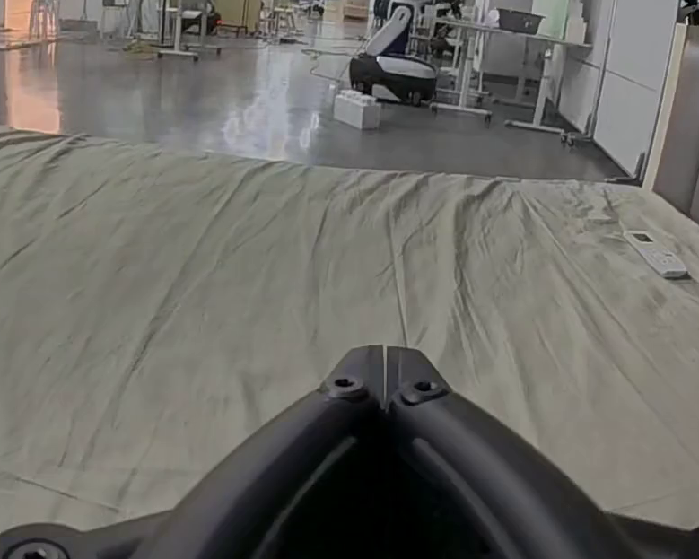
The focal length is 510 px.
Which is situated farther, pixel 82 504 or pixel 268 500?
pixel 82 504

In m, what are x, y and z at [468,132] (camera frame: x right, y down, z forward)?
(0.822, -0.991, 3.318)

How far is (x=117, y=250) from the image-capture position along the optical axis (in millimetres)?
609

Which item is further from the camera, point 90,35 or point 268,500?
point 90,35

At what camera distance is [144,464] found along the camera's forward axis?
359 mm

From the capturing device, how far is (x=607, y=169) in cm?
283.9

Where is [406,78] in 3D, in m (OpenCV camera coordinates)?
(0.437, -1.527, 3.660)

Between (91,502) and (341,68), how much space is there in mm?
5457

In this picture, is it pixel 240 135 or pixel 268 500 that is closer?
pixel 268 500

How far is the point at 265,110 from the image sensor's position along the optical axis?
3378mm

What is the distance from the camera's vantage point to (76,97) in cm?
324.2

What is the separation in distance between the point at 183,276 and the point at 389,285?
0.244 m

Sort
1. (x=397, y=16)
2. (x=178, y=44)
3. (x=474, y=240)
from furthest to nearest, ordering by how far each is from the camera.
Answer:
(x=178, y=44), (x=397, y=16), (x=474, y=240)

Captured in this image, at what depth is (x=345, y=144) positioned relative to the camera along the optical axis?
2798 millimetres

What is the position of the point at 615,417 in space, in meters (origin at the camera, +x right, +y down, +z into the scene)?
(0.240, 0.143, 0.433)

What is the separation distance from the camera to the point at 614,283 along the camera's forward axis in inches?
25.53

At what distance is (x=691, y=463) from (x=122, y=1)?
23.613 ft

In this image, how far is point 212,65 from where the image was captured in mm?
4696

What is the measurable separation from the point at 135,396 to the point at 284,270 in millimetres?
261

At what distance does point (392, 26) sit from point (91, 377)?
3.811m

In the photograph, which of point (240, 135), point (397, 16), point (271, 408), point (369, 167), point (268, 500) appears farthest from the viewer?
point (397, 16)

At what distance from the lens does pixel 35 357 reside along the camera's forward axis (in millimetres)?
424

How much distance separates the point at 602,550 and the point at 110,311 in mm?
530
